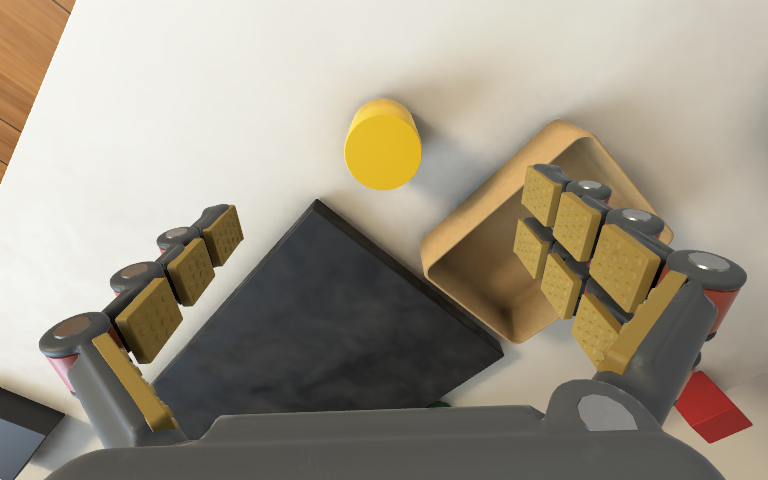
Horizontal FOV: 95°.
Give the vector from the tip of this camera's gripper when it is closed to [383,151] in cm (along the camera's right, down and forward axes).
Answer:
(0.2, -4.6, 6.2)

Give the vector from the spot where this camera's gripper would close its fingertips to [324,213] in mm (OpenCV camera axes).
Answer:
(-49, -11, 134)

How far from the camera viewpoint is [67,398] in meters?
0.448

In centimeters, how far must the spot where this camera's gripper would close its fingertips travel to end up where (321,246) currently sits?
15.5

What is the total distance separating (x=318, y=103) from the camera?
27.5 cm

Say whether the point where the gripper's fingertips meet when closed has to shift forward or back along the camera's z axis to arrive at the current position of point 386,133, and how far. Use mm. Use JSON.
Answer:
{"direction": "forward", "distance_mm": 56}

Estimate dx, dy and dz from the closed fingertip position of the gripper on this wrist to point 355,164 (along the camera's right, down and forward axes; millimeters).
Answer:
(-17, -38, 66)

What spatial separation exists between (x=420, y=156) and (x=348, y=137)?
1.90 inches

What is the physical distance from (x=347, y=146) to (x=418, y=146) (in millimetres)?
46

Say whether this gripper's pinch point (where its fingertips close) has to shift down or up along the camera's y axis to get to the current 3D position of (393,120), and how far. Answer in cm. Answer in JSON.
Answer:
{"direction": "up", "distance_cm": 6.3}

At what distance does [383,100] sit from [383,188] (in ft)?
0.237

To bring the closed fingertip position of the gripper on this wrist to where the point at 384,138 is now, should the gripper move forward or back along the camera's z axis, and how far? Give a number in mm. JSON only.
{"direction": "forward", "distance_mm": 57}

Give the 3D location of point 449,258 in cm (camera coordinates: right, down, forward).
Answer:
(6.3, 1.8, 34.2)

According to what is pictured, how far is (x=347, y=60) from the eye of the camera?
0.260 metres

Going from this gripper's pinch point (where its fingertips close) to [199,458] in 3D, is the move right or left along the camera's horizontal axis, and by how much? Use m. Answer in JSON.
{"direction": "left", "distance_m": 0.022}

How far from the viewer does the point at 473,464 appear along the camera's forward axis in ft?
0.144

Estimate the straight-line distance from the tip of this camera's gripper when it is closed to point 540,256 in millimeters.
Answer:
74

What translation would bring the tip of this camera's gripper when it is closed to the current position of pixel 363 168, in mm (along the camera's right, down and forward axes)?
(-11, -36, 67)

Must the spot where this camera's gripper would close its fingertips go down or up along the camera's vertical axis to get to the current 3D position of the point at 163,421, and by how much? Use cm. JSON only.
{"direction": "down", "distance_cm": 4.8}

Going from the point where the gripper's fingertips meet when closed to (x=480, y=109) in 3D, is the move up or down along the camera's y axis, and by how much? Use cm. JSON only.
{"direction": "up", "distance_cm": 9.1}
